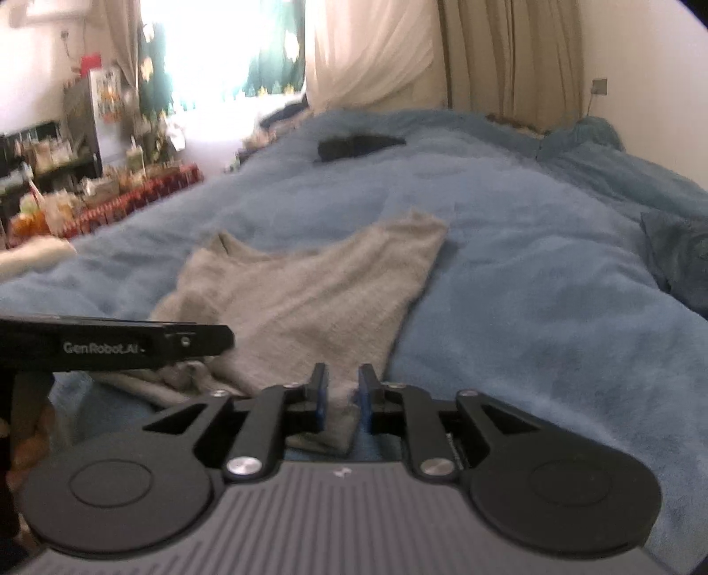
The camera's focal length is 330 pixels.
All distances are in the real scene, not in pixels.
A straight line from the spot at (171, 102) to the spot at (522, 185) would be 263 cm long.
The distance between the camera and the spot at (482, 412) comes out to 8 cm.
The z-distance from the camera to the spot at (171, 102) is 200 cm.
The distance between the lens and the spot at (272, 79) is 176 cm.
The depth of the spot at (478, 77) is 139 cm.
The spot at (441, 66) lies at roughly 141 cm from the camera.
